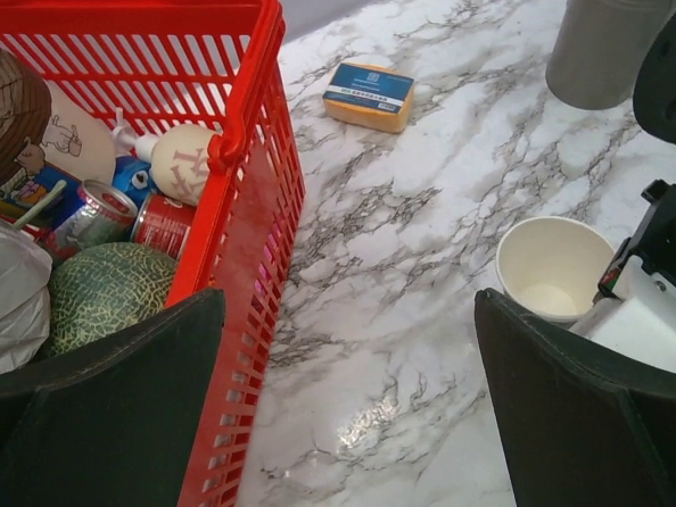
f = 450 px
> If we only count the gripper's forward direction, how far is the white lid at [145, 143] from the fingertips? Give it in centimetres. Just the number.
28.4
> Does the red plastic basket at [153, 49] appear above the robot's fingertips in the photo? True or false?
True.
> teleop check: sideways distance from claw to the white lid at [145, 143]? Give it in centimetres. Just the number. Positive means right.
-22.0
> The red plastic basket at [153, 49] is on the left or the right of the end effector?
left
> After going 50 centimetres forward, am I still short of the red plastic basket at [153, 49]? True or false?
False.
